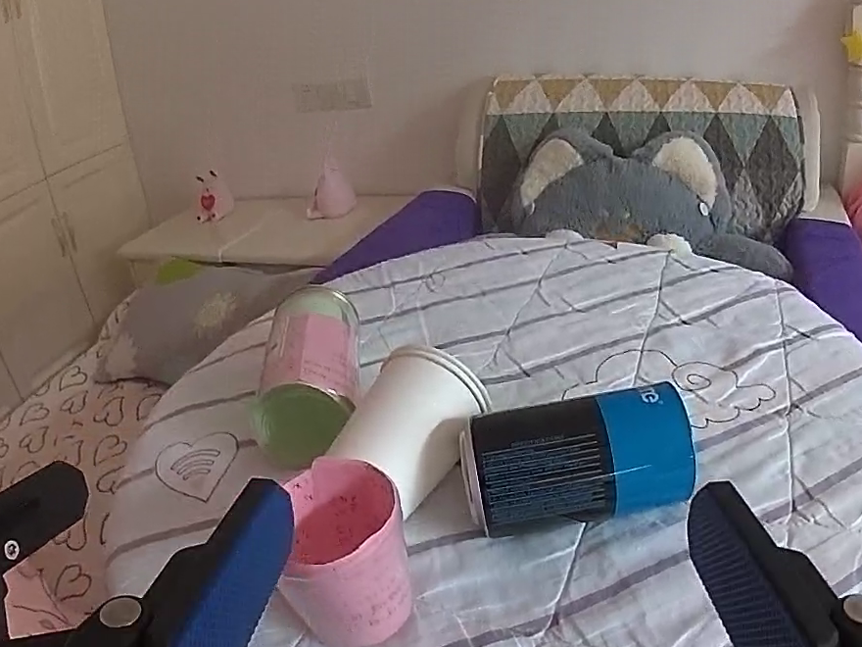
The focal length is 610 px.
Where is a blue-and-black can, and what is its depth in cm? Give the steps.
Location: (594, 458)
Edge pixels: (465, 481), (692, 440)
Size in the image = sqrt((692 - 465)^2 + (481 - 440)^2) = 231 px
Actual size ≈ 11.1 cm
Distance from the camera = focal length * actual size / size in the image = 610 * 11.1 / 231 = 29.3 cm
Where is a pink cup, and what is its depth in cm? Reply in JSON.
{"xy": [349, 582], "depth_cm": 22.5}
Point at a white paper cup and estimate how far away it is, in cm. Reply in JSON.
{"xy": [408, 423], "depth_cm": 31.0}
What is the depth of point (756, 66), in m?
1.117
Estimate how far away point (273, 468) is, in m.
0.361
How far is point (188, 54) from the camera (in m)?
1.610
